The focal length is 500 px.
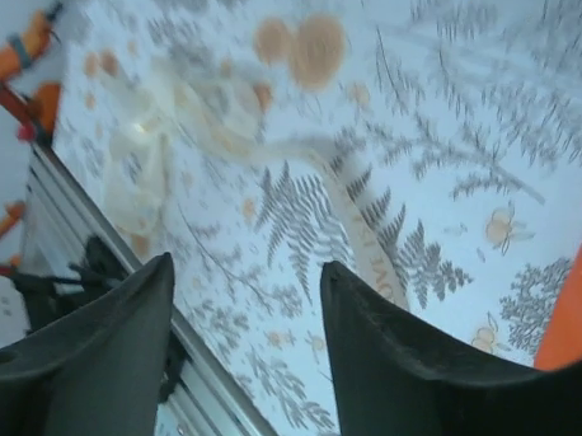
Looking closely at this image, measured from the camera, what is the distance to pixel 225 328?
0.403 metres

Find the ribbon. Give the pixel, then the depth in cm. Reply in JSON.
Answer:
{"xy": [212, 118], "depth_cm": 38.6}

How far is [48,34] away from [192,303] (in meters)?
0.419

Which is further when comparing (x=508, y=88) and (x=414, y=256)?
(x=414, y=256)

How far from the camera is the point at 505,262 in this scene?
247mm

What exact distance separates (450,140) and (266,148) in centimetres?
13.6

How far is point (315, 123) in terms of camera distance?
31.9 centimetres

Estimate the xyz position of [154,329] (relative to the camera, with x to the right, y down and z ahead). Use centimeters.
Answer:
(-3.2, 2.6, 11.6)

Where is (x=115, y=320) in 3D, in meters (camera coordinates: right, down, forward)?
(-0.033, 0.019, 0.093)

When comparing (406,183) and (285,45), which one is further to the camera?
(285,45)

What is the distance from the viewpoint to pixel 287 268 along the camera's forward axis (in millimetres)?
348

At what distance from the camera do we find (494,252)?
25.0cm

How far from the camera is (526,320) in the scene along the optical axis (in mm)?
243

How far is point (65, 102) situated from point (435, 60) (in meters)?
0.477

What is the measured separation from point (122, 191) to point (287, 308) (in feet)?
0.764

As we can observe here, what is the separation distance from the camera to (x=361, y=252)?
0.281 metres

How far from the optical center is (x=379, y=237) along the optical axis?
0.295m

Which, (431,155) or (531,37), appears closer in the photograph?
(531,37)
